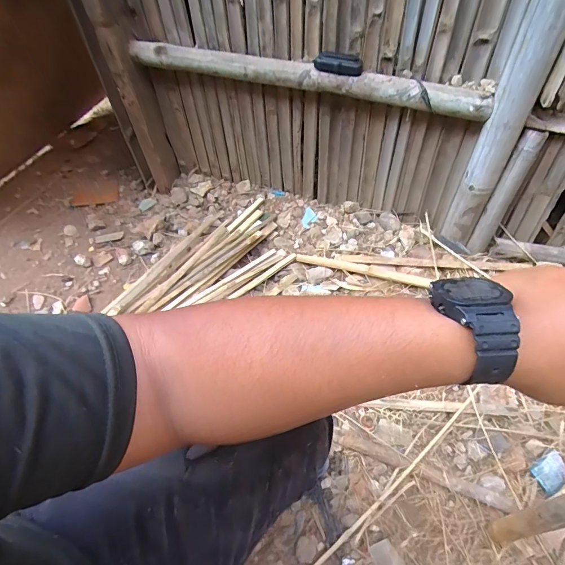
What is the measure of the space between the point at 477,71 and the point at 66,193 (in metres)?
1.297

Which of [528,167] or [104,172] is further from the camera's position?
[104,172]

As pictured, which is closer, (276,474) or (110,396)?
(110,396)

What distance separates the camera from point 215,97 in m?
0.999

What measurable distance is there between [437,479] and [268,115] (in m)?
0.954

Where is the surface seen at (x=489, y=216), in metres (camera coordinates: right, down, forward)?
(0.549, -0.175, 0.922)

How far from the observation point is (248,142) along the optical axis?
1.054m

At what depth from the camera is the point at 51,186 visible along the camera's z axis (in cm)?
123.6

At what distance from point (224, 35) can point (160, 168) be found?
455 mm

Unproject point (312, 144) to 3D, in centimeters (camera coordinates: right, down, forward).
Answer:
(8.8, -40.1, 100.9)

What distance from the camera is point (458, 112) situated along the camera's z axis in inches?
29.84

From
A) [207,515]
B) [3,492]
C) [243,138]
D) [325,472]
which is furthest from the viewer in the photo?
[243,138]

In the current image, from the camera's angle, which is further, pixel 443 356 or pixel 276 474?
pixel 276 474

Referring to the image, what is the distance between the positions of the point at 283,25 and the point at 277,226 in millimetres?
510

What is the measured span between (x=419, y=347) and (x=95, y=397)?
187 millimetres

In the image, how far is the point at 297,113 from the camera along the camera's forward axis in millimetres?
935

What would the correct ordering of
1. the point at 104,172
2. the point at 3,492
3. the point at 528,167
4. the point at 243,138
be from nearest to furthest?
the point at 3,492 → the point at 528,167 → the point at 243,138 → the point at 104,172

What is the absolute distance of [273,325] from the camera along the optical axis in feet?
0.721

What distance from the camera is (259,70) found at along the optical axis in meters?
0.840

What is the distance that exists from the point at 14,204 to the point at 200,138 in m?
0.681

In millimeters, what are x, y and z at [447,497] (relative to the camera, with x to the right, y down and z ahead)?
(318, 412, 667)

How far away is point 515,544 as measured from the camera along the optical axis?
62.3cm

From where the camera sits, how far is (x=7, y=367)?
18.0 centimetres
